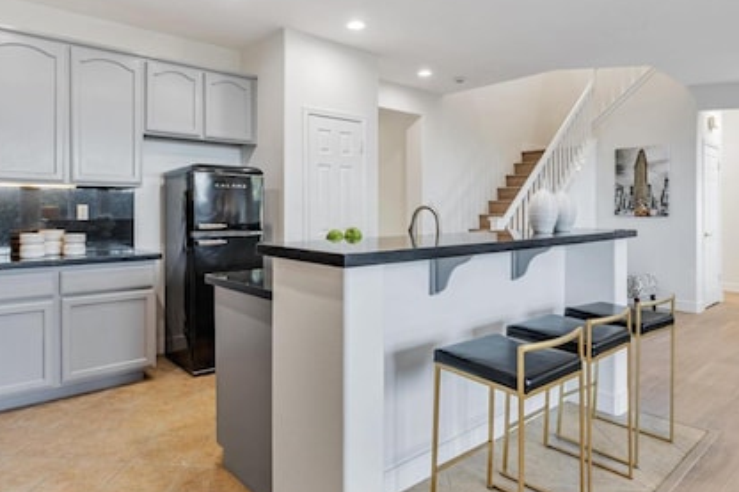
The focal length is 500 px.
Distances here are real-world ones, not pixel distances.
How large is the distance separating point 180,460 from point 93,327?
1.25 metres

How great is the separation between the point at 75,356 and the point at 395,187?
4586mm

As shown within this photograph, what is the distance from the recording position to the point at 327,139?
14.2 feet

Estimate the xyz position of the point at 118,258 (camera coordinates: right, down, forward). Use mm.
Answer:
(-1696, 77, 3239)

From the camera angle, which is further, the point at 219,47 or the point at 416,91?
the point at 416,91

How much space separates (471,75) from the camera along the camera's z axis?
548 centimetres

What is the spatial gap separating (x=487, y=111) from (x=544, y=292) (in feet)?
15.6

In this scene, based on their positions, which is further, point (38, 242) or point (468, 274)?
point (38, 242)

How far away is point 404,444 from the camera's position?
235cm

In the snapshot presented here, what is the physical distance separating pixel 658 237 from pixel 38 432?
6.96 meters

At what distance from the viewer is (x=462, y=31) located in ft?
13.4

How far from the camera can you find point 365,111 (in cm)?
460

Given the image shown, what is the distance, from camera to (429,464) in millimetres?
2437

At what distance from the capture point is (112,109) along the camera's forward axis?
11.3 feet

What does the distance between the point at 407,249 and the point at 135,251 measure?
2777 mm

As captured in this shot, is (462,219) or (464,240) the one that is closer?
(464,240)

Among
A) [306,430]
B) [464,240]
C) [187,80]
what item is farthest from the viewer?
[187,80]

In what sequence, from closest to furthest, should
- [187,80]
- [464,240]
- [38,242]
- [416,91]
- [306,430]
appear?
[306,430] < [464,240] < [38,242] < [187,80] < [416,91]

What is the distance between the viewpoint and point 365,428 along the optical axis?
167 cm

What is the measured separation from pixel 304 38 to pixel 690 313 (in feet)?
18.2

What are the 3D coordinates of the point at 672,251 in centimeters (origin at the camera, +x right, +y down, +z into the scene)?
(377, 3, 665)

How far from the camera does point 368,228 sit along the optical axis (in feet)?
15.6

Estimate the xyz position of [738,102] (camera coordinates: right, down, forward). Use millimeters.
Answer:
(4356, -1743, 6235)
